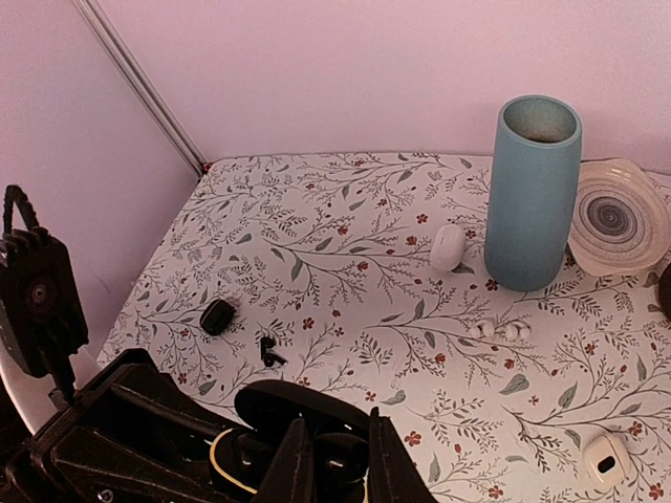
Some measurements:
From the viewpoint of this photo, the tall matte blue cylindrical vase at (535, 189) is twenty-six centimetres away.
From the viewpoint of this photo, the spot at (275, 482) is six centimetres away.
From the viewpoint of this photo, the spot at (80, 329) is twelve centimetres away.
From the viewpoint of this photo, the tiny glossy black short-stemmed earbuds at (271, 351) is forty-five centimetres away.
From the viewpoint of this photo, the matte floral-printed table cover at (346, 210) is fifty-five centimetres away.
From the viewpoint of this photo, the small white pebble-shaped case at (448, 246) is forty-three centimetres away.
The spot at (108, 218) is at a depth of sixty-two centimetres.
